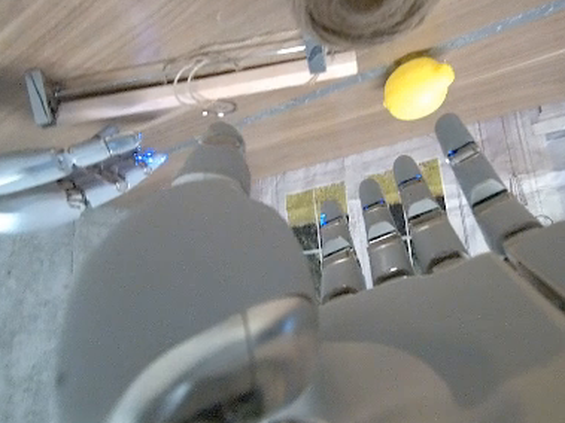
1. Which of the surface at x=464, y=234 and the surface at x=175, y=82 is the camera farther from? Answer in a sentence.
From the camera's viewpoint, the farther of the surface at x=464, y=234 and the surface at x=175, y=82 is the surface at x=464, y=234.
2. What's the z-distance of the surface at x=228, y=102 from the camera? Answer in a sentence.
In this image, the depth of the surface at x=228, y=102 is roughly 17.1 inches.
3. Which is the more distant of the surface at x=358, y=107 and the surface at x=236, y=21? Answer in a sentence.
Seen from the camera, of the surface at x=358, y=107 and the surface at x=236, y=21 the further one is the surface at x=358, y=107.
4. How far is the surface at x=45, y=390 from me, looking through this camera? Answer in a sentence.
In this image, the depth of the surface at x=45, y=390 is roughly 33.1 inches.
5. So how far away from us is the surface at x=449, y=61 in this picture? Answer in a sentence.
Measured from the camera, the surface at x=449, y=61 is 14.1 inches away.
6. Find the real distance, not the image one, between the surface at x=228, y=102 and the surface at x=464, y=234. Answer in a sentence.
The vector from the surface at x=228, y=102 to the surface at x=464, y=234 has a length of 16.6 inches.
